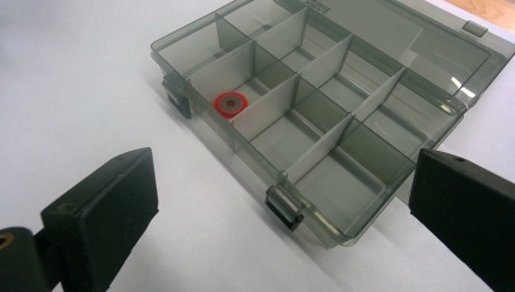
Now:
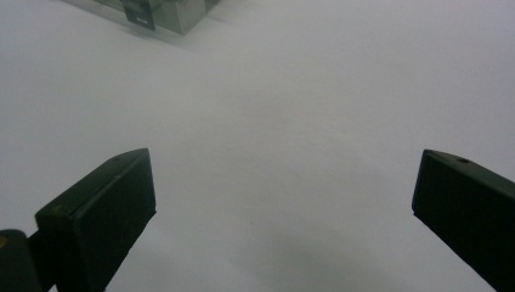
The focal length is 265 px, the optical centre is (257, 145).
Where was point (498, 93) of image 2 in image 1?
out of view
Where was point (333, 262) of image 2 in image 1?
out of view
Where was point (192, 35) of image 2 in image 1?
[340, 247]
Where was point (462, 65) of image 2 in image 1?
out of view
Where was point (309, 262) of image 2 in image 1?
out of view
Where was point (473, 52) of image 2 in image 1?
out of view
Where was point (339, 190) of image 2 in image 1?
out of view
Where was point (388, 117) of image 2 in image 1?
out of view
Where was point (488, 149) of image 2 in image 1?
out of view
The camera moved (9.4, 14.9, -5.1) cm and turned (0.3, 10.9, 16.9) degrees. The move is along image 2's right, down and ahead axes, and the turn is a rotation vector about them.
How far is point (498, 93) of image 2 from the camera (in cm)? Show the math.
Same point in image 1: out of view, so can't triangulate
Depth ~ 20.8 cm
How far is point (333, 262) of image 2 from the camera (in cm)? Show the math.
Same point in image 1: out of view, so can't triangulate
Depth ~ 14.2 cm
